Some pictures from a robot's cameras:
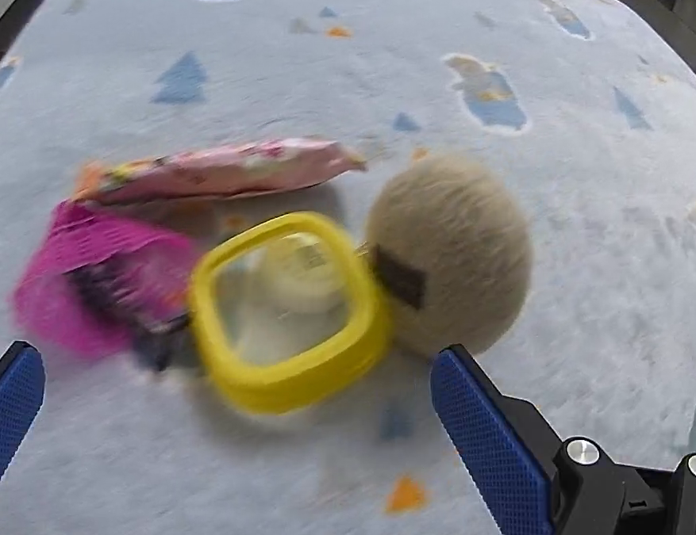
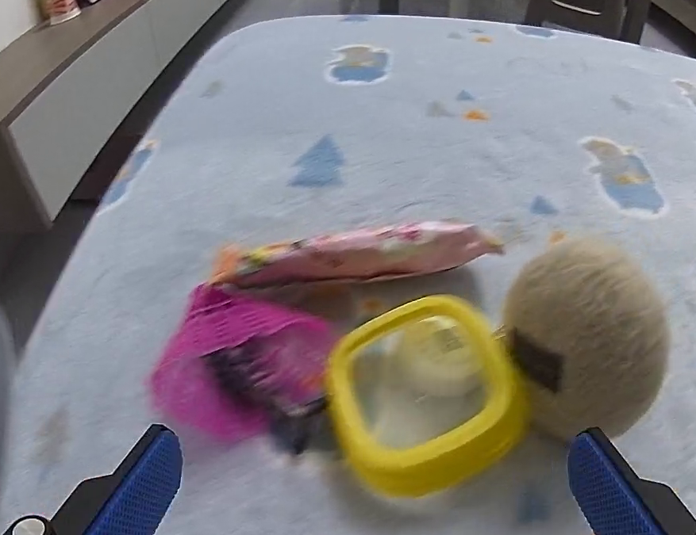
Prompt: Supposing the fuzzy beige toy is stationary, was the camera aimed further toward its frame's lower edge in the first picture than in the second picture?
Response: yes

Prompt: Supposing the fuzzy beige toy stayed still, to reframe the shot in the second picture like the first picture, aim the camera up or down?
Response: down

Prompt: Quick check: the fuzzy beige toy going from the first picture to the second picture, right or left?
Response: right

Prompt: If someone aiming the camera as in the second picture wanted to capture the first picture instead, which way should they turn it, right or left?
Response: right

